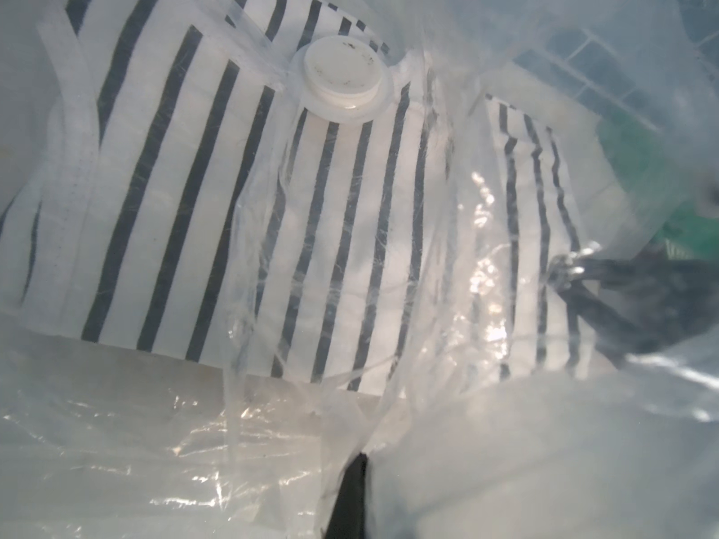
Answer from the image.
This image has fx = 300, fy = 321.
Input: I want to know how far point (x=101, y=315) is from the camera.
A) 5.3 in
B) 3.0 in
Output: A
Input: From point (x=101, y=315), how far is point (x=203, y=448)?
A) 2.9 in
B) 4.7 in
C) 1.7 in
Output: A
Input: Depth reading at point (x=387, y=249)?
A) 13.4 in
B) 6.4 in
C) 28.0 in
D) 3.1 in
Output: B
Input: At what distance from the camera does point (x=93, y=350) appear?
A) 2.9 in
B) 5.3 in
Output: B
